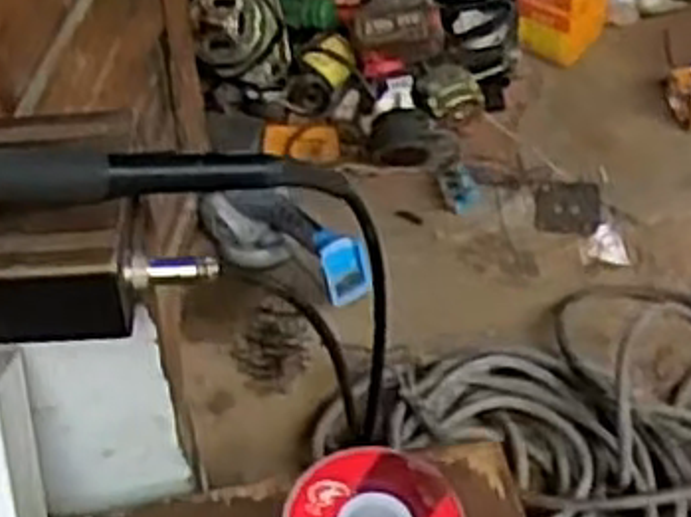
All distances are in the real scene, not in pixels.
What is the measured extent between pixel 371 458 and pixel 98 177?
0.135 metres

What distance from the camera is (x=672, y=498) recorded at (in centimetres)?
113.6

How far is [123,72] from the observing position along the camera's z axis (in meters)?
1.000

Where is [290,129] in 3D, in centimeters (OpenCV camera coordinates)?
(-5.7, -13.2, 127.9)

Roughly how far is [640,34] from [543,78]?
0.111 metres

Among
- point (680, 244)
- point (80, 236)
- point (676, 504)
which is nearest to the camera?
point (80, 236)

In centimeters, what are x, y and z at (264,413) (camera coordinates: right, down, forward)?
(-8.0, 15.2, 123.3)

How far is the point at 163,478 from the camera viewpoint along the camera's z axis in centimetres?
51.6

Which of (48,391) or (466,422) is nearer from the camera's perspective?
(48,391)

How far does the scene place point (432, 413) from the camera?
118.9 cm

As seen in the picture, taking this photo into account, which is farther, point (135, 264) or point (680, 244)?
point (680, 244)

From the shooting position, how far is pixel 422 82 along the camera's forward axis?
1.293 metres

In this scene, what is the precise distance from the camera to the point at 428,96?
1.291 meters

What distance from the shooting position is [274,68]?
1266mm

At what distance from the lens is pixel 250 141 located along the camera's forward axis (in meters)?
1.288

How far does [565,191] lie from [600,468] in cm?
28.7

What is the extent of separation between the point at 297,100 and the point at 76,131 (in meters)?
0.857

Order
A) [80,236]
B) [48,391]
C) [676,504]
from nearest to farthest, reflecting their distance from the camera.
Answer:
[80,236] → [48,391] → [676,504]

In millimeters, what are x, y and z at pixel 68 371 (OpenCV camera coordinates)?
(-104, 42, 463)

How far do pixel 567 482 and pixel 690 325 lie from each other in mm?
198

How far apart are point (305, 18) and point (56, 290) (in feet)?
2.917

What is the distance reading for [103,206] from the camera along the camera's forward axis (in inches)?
16.10

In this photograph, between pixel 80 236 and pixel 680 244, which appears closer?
pixel 80 236
